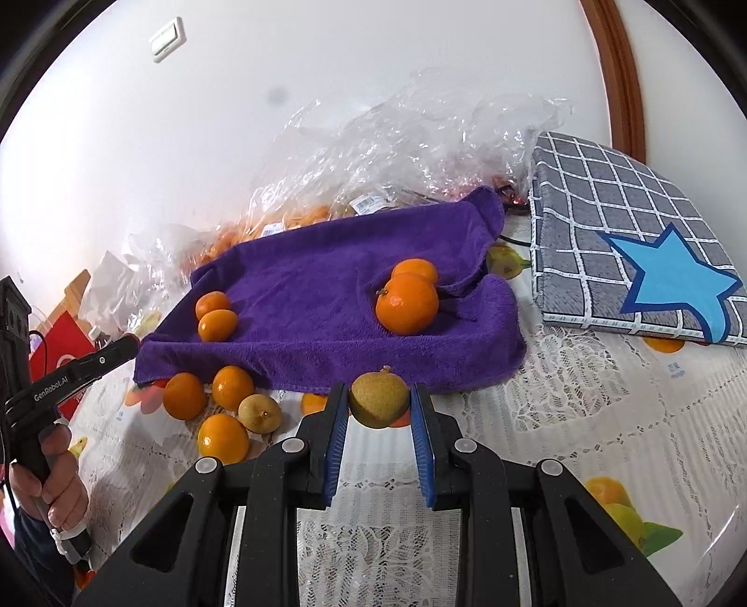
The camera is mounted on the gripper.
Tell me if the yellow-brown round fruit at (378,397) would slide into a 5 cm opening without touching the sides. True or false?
True
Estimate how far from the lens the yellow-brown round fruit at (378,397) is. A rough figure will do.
11 cm
